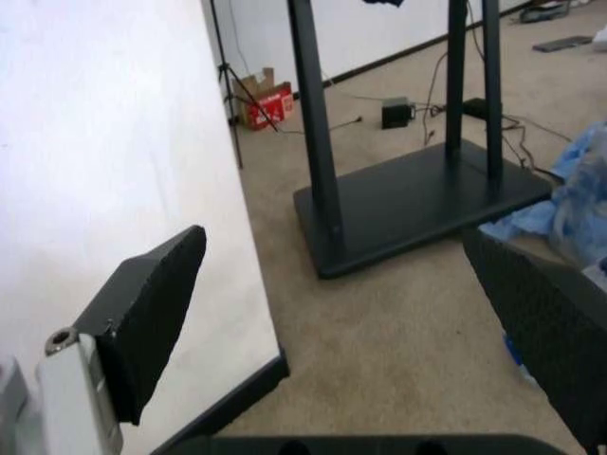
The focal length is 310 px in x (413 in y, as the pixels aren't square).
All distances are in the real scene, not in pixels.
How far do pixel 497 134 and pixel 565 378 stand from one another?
998mm

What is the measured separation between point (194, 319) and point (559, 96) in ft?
5.907

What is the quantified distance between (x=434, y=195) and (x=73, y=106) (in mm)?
889

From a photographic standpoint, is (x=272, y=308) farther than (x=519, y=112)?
No

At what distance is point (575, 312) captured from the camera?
3.00 inches

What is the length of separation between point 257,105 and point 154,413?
1.881 metres

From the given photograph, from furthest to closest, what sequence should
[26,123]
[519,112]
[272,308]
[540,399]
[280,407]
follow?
[519,112] > [272,308] > [280,407] > [540,399] > [26,123]

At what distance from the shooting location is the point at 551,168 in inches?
39.35

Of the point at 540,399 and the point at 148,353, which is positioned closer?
the point at 148,353

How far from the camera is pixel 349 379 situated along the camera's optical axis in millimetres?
636

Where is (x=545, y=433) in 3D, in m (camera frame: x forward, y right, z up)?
(0.469, 0.381, -0.237)

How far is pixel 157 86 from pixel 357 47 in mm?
2621

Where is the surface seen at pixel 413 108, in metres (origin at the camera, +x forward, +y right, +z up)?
(1.723, 0.636, 0.511)

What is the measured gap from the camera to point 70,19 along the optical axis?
0.367 metres

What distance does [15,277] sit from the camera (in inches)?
15.52

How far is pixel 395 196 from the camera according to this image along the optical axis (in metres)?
0.982

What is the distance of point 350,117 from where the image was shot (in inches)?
79.62

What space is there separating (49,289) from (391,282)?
70.8 cm

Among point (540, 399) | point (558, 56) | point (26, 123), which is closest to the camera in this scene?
point (26, 123)

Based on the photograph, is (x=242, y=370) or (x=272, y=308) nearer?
(x=242, y=370)

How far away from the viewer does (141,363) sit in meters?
0.078

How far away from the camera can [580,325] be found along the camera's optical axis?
0.075 meters

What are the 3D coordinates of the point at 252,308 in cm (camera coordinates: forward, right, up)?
(59.6, -9.2, -11.5)
